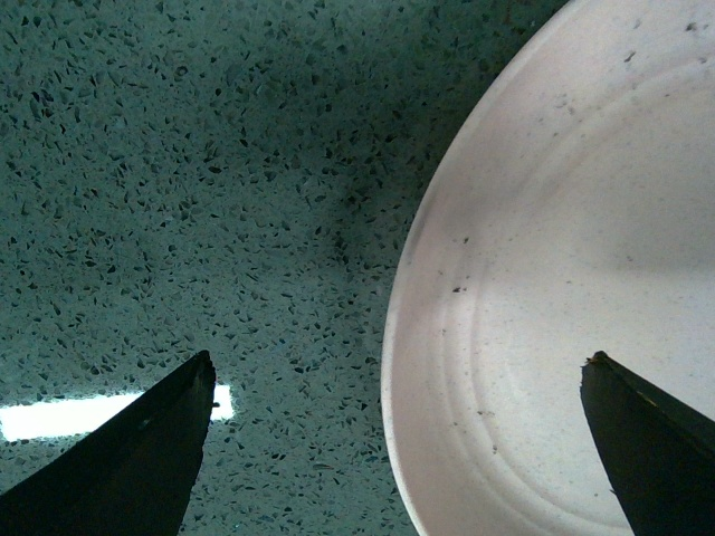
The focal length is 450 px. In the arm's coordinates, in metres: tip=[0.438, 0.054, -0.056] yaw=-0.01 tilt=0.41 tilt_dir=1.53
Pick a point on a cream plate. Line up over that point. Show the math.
Cream plate: at (560, 246)
Spot straight below the gripper: (394, 362)
Error right in the image: about 0.050 m
Error up in the image: about 0.027 m
Image right, in the arm's axes = (cos(yaw), sin(yaw)) = (cos(-0.01), sin(-0.01)) = (1.000, -0.010)
Image up, in the arm's axes = (-sin(yaw), cos(yaw)) = (0.010, 1.000)
Move = error right * image right + error up * image up = 0.050 * (1.000, -0.010) + 0.027 * (0.010, 1.000) = (0.050, 0.026) m
Target = tip + move = (0.438, 0.054) + (0.050, 0.026) = (0.488, 0.080) m
Distance to move = sqrt(0.050^2 + 0.026^2) = 0.056 m
Lined up before the move (within 0.02 m)? 0.056 >= 0.02, so no
